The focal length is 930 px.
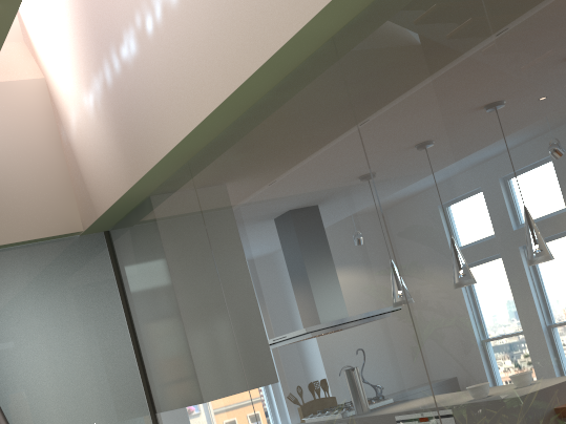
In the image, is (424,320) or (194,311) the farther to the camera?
(194,311)

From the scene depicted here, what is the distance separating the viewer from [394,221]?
2686mm

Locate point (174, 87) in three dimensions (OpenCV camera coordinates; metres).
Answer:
(-0.40, -0.46, 3.48)

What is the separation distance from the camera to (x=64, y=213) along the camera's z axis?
4.69m

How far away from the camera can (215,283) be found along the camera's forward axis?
380 cm

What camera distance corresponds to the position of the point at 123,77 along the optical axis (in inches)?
154

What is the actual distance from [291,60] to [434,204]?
0.72 meters

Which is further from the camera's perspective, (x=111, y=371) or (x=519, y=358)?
(x=111, y=371)

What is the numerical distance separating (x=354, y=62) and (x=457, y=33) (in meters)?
0.45

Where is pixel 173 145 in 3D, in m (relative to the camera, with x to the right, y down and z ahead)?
(-0.42, -0.25, 3.57)

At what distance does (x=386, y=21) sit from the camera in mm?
2580

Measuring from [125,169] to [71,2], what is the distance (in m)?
0.84

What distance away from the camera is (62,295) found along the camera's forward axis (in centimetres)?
466

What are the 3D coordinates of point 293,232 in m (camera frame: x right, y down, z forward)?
(0.04, 0.07, 3.19)

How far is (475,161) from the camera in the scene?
2356 mm

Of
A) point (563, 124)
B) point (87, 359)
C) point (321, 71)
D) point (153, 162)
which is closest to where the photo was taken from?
point (563, 124)

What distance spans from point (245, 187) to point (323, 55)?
74cm

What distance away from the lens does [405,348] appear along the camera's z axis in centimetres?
273

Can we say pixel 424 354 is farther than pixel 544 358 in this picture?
Yes

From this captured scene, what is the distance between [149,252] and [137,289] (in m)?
0.32

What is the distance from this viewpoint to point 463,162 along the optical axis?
7.85ft

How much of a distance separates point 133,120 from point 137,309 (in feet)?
3.84

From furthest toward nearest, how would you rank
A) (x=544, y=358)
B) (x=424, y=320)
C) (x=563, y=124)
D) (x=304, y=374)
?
(x=304, y=374), (x=424, y=320), (x=544, y=358), (x=563, y=124)
